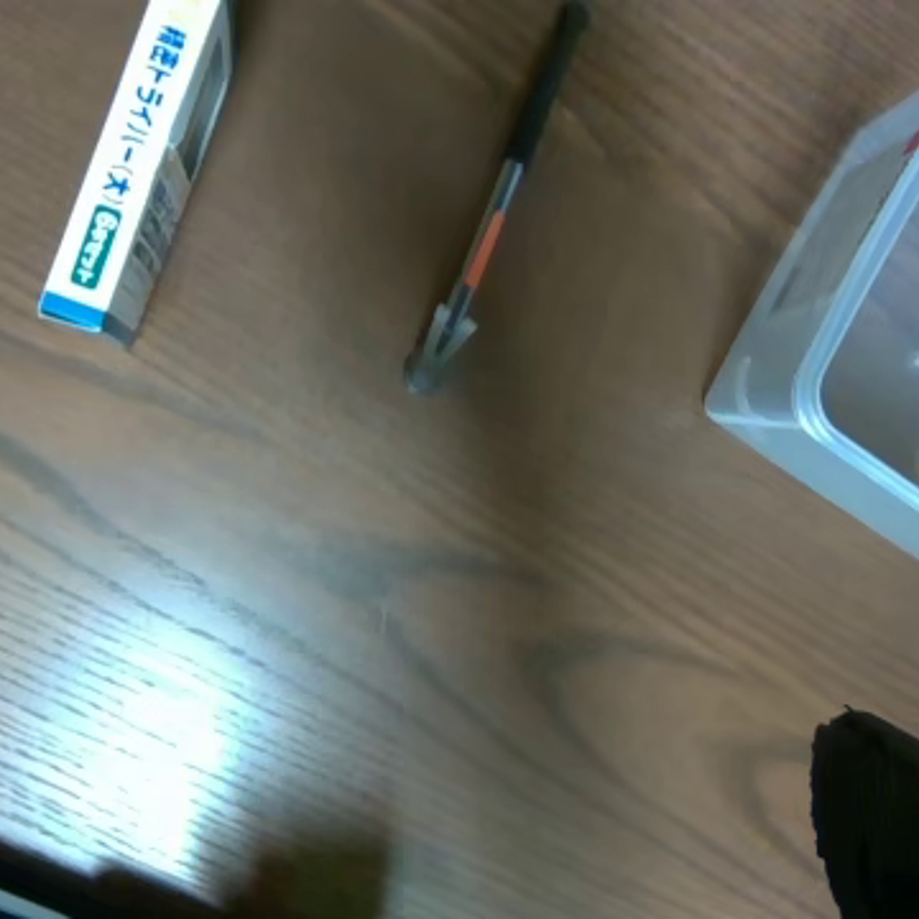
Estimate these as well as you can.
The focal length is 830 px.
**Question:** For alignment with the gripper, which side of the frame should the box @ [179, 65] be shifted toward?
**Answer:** Right

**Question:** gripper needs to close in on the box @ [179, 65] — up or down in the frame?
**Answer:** Up

